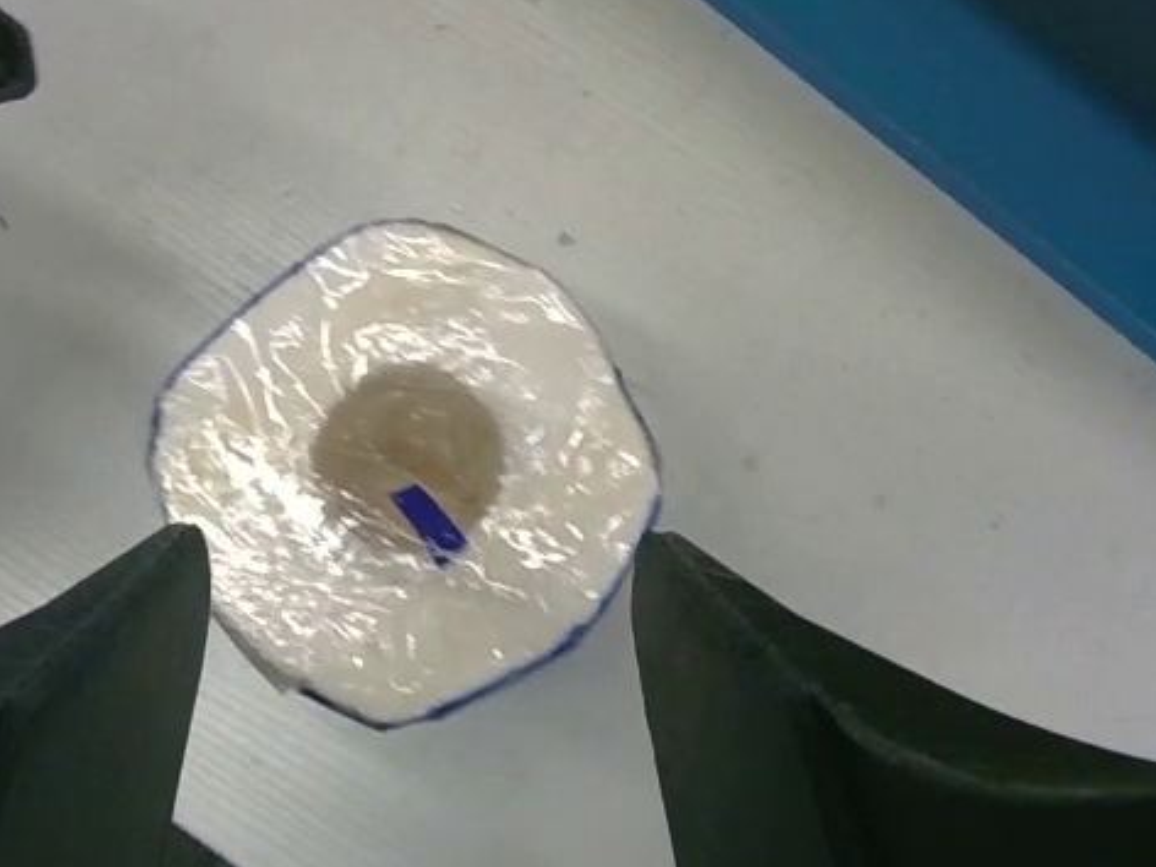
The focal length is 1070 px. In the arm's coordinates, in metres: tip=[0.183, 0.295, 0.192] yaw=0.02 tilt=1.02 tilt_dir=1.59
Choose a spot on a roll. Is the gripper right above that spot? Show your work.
Roll: at (405, 464)
Going straight down, the gripper lands at: (418, 553)
Offset right in the picture: about -0.003 m
Offset up in the picture: about 0.019 m
Picture right, in the arm's axes = (cos(yaw), sin(yaw)) = (cos(0.02), sin(0.02)) = (1.000, 0.020)
Picture up, in the arm's axes = (-sin(yaw), cos(yaw)) = (-0.020, 1.000)
Move = offset right * picture right + offset up * picture up = -0.003 * (1.000, 0.020) + 0.019 * (-0.020, 1.000) = (-0.003, 0.019) m
Goal = tip + move = (0.183, 0.295) + (-0.003, 0.019) = (0.180, 0.314) m
Length of the move = sqrt((-0.003)^2 + 0.019^2) = 0.019 m
Lined up (within 0.02 m)? 0.019 < 0.02, so yes
